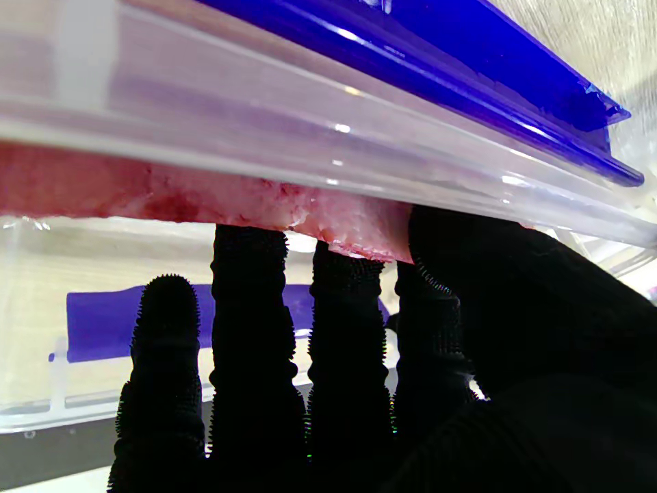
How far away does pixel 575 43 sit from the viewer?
4.83 inches

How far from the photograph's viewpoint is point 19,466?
1.117 feet

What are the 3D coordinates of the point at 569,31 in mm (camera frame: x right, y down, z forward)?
(80, -72, 118)

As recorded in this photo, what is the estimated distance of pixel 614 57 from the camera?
13.2cm

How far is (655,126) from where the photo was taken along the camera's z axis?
179 mm

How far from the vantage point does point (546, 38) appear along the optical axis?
0.119 m

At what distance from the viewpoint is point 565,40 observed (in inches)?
4.72

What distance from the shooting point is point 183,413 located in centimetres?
10.1

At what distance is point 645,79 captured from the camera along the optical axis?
146 millimetres

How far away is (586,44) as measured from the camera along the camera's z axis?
124 mm
